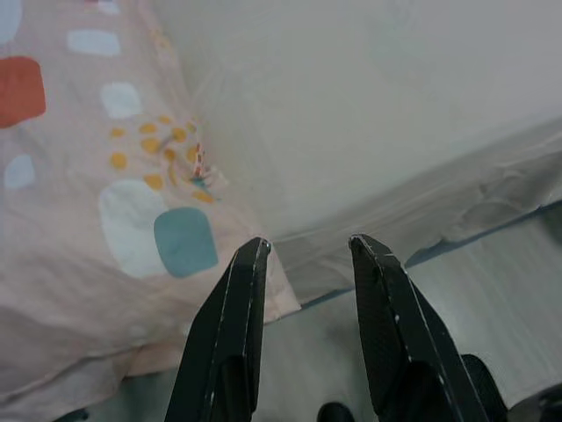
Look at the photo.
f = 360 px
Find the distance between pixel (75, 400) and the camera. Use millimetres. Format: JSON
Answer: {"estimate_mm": 346}
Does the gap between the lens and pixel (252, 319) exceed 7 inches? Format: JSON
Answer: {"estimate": false}
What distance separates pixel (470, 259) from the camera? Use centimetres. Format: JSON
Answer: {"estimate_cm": 77.9}
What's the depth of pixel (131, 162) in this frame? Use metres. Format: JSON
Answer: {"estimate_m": 0.259}
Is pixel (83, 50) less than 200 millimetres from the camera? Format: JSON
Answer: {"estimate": false}
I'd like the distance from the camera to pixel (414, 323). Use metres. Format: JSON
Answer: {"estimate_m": 0.072}
